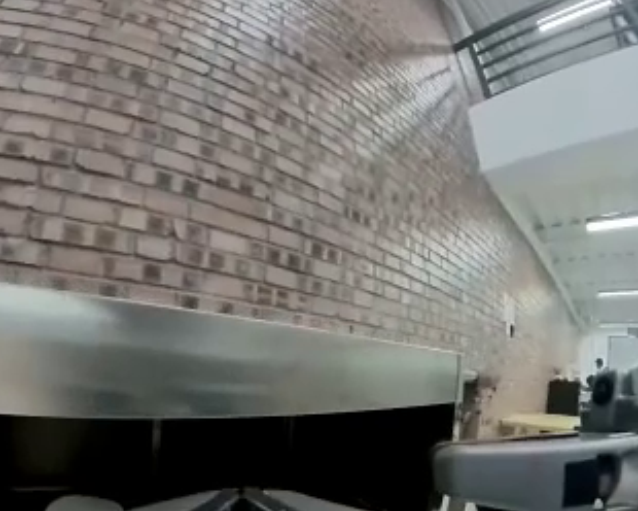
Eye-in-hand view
Checking: how far is the surface at (169, 95) from my camera right now? -> 797mm.
need distance the surface at (480, 180) to the surface at (402, 101) -> 1034mm.
How far do you reckon the surface at (58, 390) is from the surface at (66, 458)? -> 476mm.
Is the surface at (422, 190) more than 920mm from where the picture was taken? (yes/no) -> Yes.
For this image, determine the depth of the surface at (171, 402). -> 177mm.
